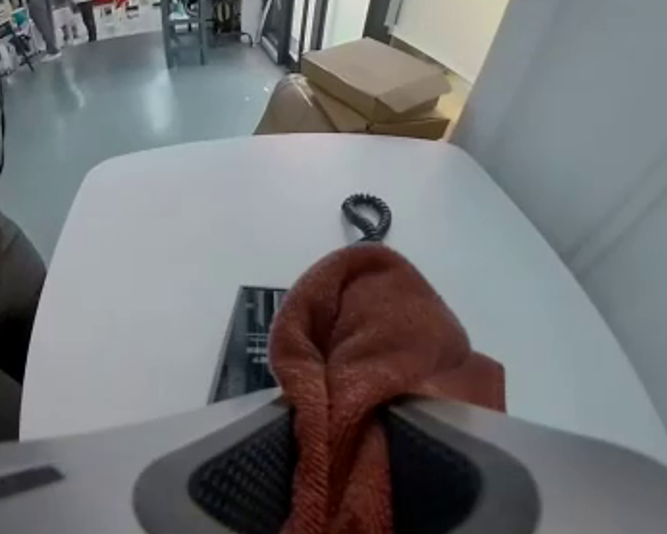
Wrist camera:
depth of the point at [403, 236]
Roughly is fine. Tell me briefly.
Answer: Looks like 30 centimeters.
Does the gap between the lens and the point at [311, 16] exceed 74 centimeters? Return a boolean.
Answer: True
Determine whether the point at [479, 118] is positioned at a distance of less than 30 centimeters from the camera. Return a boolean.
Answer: False
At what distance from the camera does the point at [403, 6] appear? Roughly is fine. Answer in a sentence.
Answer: I'd say 93 centimeters.
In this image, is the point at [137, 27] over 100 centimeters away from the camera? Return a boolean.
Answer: True
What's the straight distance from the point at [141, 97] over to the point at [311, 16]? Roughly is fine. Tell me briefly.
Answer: Straight line: 144 centimeters.
